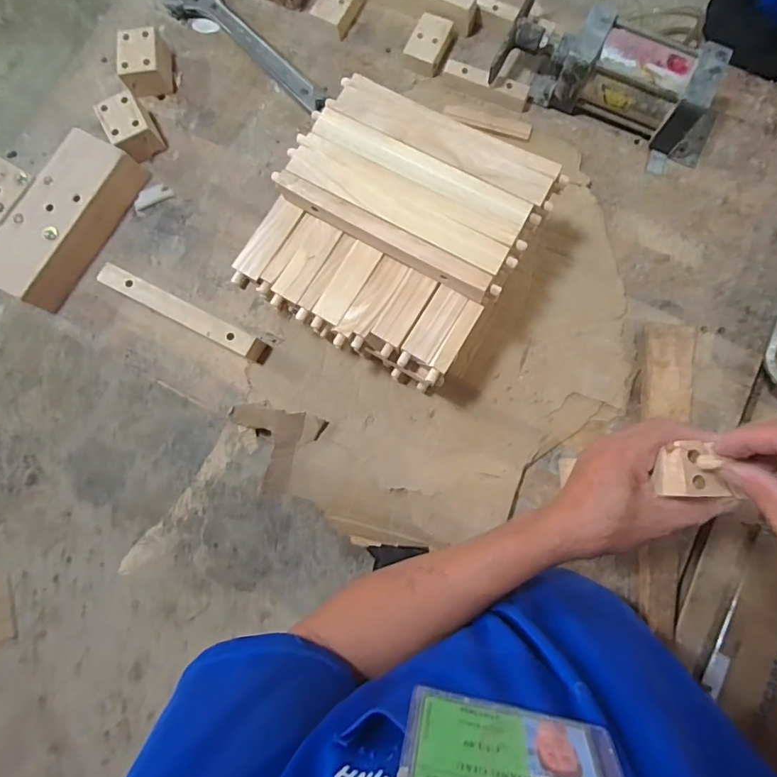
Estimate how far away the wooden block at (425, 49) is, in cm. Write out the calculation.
Endpoints: (443, 17), (416, 73)
Real span ≈ 9.1 cm
Span in the image = √((443 - 416)² + (73 - 17)²) = 62 px
Focal length ≈ 480 px
Depth = focal length · real span / span in the image = 480 · 9.1 / 62 = 70.5 cm
